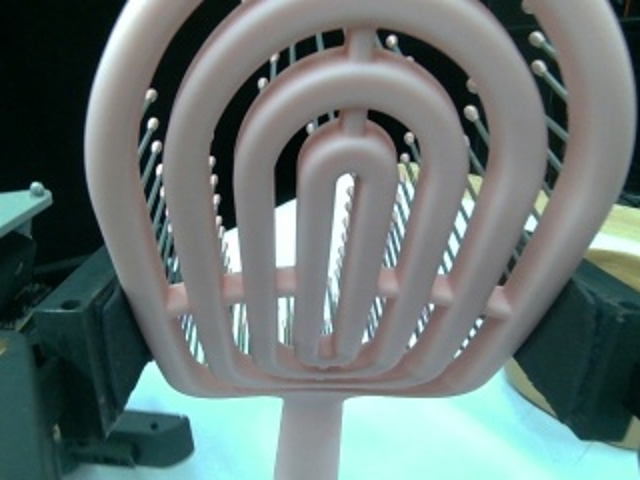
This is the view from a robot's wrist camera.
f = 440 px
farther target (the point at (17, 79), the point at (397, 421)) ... point at (17, 79)
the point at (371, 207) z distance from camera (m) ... 0.07
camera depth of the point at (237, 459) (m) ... 0.25
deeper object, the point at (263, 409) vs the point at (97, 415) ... point at (263, 409)
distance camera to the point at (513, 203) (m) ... 0.07
